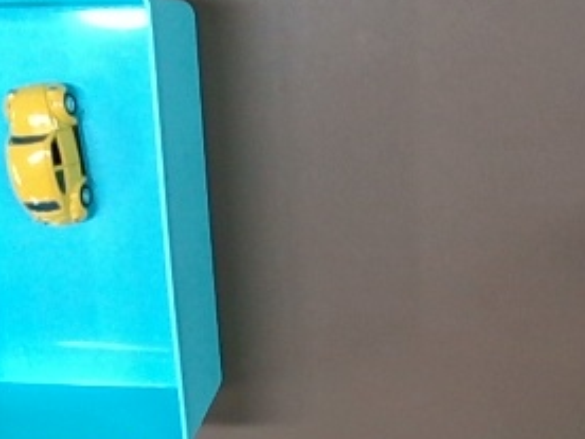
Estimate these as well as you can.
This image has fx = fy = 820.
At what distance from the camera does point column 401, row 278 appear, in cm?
61.5 centimetres
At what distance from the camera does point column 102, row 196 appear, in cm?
65.7 centimetres
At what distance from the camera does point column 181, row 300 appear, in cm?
56.7 centimetres
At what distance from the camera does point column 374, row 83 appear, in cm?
58.3 centimetres
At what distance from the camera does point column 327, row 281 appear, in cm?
62.9 centimetres
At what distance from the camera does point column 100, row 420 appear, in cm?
65.5 centimetres
